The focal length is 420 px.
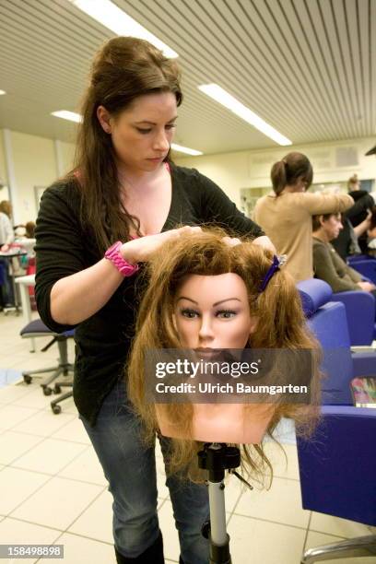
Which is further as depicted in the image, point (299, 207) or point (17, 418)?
point (17, 418)

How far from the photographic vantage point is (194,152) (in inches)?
437

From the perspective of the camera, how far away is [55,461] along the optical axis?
233cm

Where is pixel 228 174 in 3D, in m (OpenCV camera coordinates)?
(1.11, -2.97, 11.51)

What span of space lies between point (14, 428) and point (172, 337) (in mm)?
2481

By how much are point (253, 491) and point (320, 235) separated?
66.8 inches

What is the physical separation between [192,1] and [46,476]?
360cm

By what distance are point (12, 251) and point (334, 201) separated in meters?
4.99

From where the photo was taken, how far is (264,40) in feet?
13.7

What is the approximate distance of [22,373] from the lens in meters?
3.51

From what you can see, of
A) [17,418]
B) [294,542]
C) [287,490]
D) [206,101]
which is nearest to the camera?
[294,542]

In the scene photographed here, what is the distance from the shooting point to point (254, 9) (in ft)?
11.7

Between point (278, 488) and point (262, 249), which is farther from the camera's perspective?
point (278, 488)

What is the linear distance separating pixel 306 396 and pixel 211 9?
12.6ft

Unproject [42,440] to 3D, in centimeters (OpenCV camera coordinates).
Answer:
(-89, 97, 255)

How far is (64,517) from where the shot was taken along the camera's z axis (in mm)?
1881

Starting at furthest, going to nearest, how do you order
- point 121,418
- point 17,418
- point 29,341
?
point 29,341 > point 17,418 > point 121,418

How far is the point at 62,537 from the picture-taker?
5.78 feet

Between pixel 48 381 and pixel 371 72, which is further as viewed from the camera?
pixel 371 72

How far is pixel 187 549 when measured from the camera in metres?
1.09

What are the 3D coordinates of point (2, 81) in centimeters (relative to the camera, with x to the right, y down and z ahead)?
(-227, -245, 507)

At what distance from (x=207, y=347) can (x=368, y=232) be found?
4.19 metres

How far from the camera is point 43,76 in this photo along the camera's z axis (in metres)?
4.91
